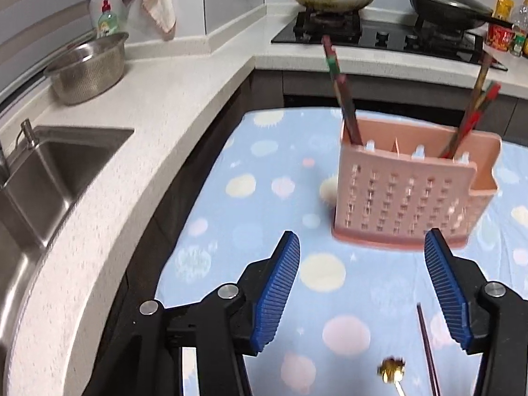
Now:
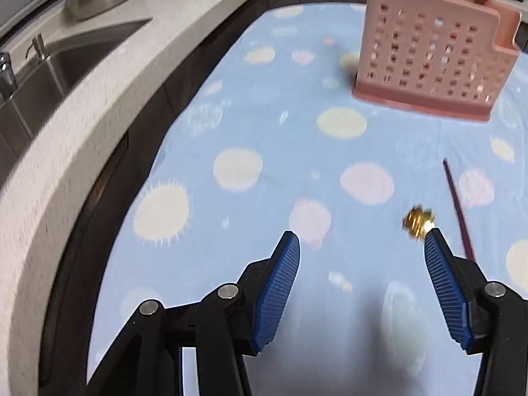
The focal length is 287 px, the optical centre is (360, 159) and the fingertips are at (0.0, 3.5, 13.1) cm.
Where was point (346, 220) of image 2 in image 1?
[329, 371]
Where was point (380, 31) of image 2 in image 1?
[354, 188]
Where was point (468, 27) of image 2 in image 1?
[442, 180]
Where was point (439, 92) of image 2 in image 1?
[415, 233]
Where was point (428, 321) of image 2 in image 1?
out of view
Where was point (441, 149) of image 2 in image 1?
[415, 293]
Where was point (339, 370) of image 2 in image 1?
out of view
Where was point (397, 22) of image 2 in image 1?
[371, 181]
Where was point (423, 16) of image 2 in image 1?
[396, 175]
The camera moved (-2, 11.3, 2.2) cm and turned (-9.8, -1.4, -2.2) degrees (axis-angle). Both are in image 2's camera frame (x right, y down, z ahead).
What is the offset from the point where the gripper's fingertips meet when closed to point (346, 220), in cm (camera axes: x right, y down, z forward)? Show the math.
In image 1: (329, 371)
Lens distortion: too large to triangulate
Estimated depth: about 23.3 cm
Right of the camera = (x - centre x) * depth / focal length = (346 - 360) * 23.3 / 287 = -1.1 cm
Down from the camera = (y - centre y) * depth / focal length = (220 - 159) * 23.3 / 287 = 5.0 cm
Offset = (right, down, depth) - fingertips = (-1.1, 5.0, 23.3) - (0.0, 3.5, 13.1) = (-1.1, 1.5, 10.2) cm
Is that point where the fingertips would close? no
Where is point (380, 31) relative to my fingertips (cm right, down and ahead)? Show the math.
In image 1: (354, 188)
Lens distortion: too large to triangulate
Estimated depth: about 28.3 cm
Right of the camera: about 2.1 cm
Down from the camera: about -13.6 cm
Offset = (right, down, depth) - fingertips = (2.1, -13.6, 28.3) - (0.0, 3.5, 13.1) = (2.1, -17.1, 15.2) cm
Is that point where the fingertips would close? no
